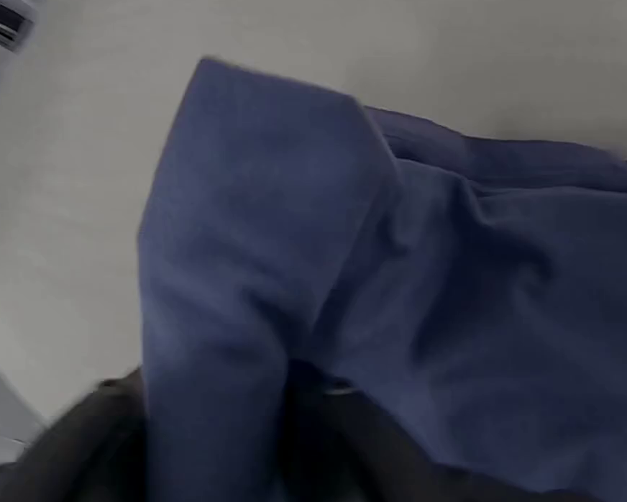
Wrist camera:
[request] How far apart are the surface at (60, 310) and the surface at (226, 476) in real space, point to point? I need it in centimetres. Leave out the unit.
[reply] 26.1
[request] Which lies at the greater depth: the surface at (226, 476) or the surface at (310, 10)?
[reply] surface at (310, 10)
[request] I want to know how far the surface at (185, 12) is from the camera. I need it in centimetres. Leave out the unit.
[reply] 28.2
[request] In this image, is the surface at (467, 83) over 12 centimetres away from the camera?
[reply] yes
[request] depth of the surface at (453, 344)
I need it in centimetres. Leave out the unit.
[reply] 15.8
